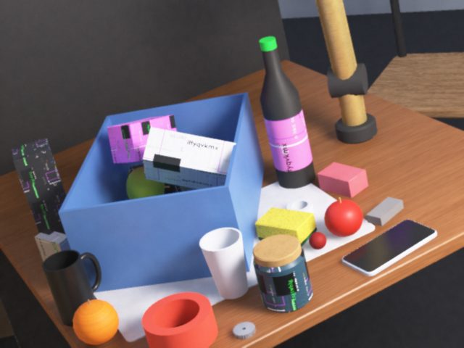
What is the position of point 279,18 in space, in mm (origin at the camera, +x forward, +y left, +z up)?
(2506, -124, 405)

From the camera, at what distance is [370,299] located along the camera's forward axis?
2783mm

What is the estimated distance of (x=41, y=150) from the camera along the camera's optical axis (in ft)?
5.945

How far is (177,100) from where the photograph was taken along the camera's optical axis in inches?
96.06

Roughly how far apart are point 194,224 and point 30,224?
20.89 inches

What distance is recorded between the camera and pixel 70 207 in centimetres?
168.8

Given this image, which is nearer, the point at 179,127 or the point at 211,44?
the point at 179,127

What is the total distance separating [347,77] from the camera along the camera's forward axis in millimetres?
1963

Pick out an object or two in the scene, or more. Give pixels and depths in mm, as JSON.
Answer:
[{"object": "block", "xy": [385, 211], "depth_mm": 1713}]

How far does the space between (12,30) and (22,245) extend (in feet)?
1.754

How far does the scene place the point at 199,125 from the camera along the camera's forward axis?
1979 millimetres

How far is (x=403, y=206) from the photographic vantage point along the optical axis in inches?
68.54

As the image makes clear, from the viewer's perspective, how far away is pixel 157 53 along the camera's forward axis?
2.374m

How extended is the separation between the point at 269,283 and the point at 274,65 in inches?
18.78

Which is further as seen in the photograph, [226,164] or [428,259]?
[226,164]

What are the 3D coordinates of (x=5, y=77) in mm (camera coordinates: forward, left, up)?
(2214, 522, 221)

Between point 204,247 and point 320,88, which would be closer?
point 204,247

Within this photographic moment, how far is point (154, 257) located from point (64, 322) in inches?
7.43
